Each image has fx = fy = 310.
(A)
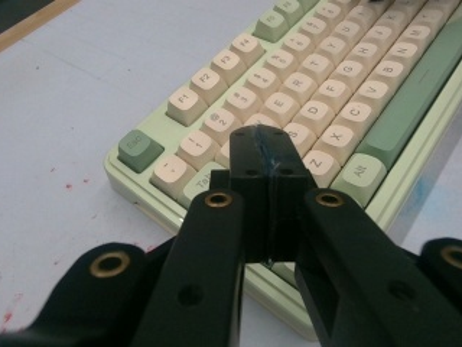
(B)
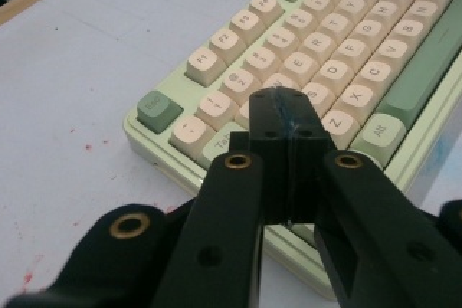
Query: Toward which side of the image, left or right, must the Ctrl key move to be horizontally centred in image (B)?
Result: right
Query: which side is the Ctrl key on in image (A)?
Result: left
